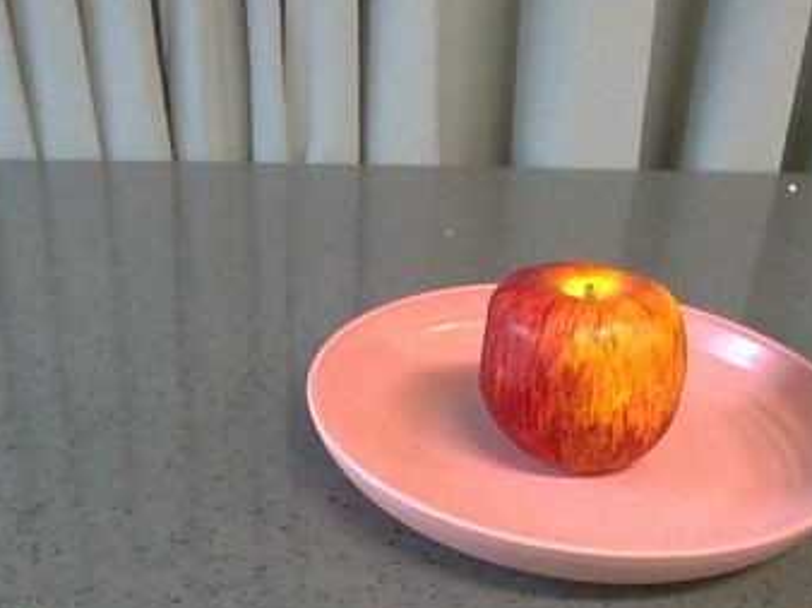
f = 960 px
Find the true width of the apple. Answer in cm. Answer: about 6.5 centimetres
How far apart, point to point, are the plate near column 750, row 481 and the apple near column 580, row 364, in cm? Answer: about 8.6 centimetres
